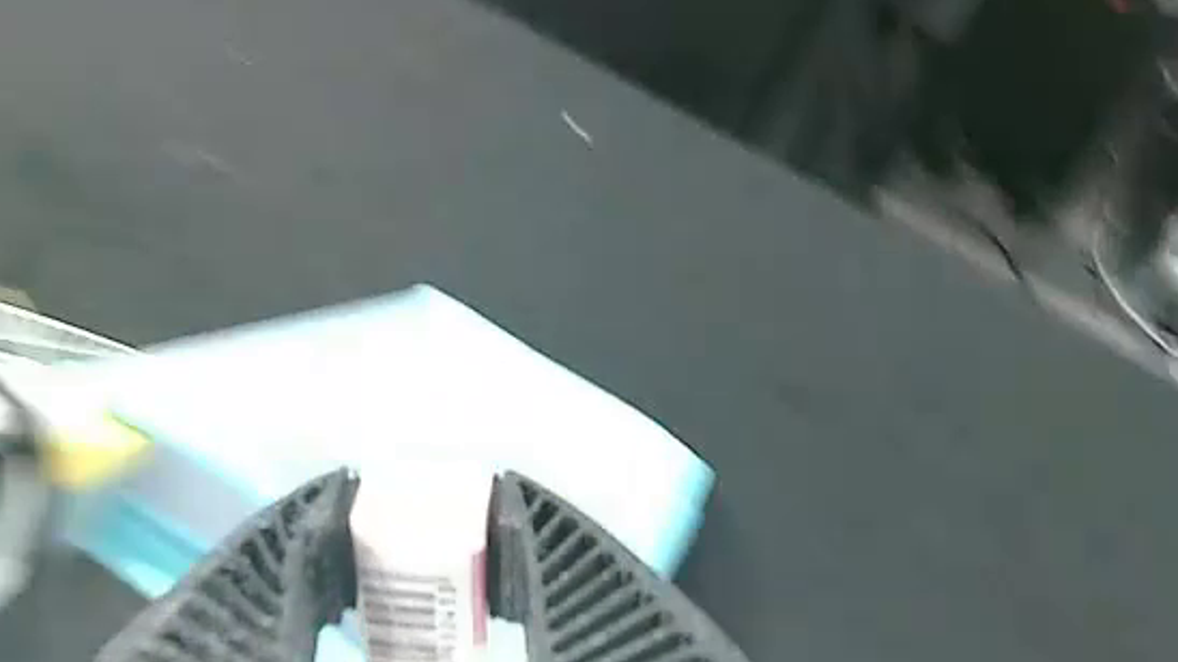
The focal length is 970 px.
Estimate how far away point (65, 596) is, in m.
0.312
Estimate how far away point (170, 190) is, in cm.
41.3
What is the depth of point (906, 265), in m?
0.435
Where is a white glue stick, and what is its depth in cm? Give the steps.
Position in the image: (420, 613)
Opposite edges: (365, 644), (487, 646)
Size in pixels = √((487 − 365)² + (646 − 644)²) = 122 px
True size ≈ 1.6 cm
Depth = focal length × true size ÷ size in pixels = 970 × 1.6 ÷ 122 = 12.7 cm
